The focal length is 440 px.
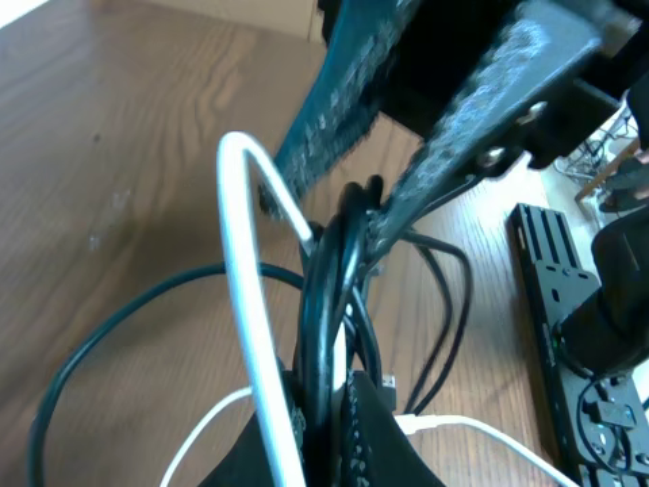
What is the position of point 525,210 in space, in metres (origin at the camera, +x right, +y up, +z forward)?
(0.242, 0.040, 0.527)

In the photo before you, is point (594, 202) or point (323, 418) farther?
point (594, 202)

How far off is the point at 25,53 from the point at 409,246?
574mm

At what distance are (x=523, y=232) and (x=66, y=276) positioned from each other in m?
0.47

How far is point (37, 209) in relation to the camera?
16.52 inches

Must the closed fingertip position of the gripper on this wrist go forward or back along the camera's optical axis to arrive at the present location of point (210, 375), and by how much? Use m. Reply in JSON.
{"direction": "forward", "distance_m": 0.246}

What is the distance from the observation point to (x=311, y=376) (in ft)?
0.28

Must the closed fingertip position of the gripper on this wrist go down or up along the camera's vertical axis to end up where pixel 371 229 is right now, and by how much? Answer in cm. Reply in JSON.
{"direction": "up", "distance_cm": 3.7}

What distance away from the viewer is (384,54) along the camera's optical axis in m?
0.11

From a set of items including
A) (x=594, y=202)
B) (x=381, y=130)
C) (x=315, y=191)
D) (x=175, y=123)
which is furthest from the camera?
(x=594, y=202)

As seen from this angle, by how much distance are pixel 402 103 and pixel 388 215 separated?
7.4 centimetres

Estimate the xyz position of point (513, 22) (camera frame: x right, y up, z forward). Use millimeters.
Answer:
(46, 55, 107)

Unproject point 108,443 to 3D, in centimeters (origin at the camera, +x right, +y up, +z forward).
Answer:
(-14.7, -13.6, 29.7)

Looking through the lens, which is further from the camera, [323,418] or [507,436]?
[507,436]

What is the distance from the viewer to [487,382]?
38.2 cm

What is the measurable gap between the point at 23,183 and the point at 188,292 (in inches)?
8.46

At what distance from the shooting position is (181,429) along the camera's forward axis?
12.26 inches

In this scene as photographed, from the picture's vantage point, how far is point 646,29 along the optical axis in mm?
119

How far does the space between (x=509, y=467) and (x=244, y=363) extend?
222 mm

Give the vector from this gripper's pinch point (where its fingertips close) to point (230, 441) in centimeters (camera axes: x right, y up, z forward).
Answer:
(-6.7, -10.8, 21.7)

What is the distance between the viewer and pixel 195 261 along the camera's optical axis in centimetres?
41.2

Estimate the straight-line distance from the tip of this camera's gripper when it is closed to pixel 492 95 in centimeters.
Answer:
7.8

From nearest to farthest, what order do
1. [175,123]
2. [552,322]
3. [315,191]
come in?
[552,322] < [315,191] < [175,123]

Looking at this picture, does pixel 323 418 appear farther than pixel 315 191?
No

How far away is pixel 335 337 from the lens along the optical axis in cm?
8.9

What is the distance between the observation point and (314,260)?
0.315ft

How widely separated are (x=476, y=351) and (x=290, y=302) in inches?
6.97
